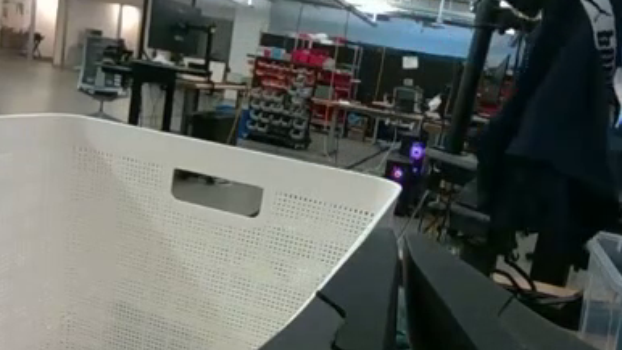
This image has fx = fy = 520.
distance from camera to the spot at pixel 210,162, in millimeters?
Estimated at 423 millimeters.
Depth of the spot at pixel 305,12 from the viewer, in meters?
About 5.225 meters from the camera.
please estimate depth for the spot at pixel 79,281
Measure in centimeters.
Roughly 47.0 centimeters from the viewpoint.
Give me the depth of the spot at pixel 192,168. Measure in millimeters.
Somewhere near 430 millimeters.
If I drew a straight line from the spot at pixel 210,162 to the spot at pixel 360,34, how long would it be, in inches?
About 197.4 inches apart.
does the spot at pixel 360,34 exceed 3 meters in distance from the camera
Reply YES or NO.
YES
